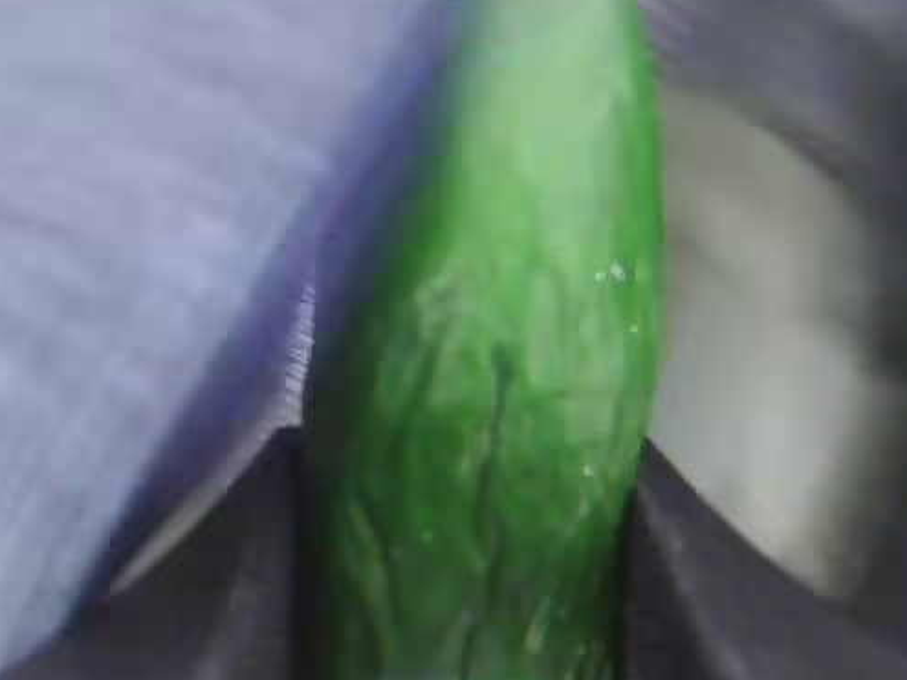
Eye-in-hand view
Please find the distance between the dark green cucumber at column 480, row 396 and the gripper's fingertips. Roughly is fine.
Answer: around 0.04 m
